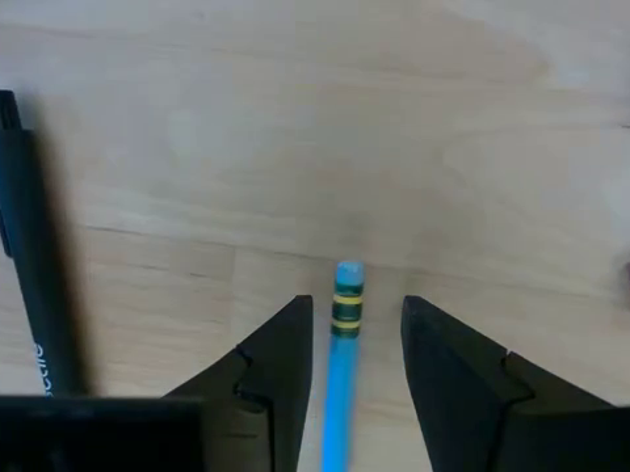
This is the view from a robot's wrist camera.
Could you tell me how far apart the blue pencil at pixel (343, 361) and the black pen at pixel (21, 249) really are, in metres?
Answer:
I get 0.089 m.
Say the depth of the spot at pixel (114, 182). In metres, please.
Answer:
It's roughly 0.112 m from the lens.
From where this photo was taken, how far away is the black pen at pixel (21, 249), in metres?
Answer:
Roughly 0.110 m from the viewpoint.
If I'm looking through this camera, how far away is the blue pencil at pixel (343, 361), in metres?
Answer:
Close to 0.115 m.
Camera distance of the spot at pixel (432, 390), in metres?
Answer:
Somewhere near 0.084 m.
Estimate how far the spot at pixel (114, 182) lies from the spot at pixel (432, 390) in the physical scene. In metres, please.
Answer:
My estimate is 0.093 m.
If you measured straight from the spot at pixel (176, 46) to the spot at pixel (596, 289) with a ruler, what would you get, in metres?
Answer:
The distance is about 0.122 m.
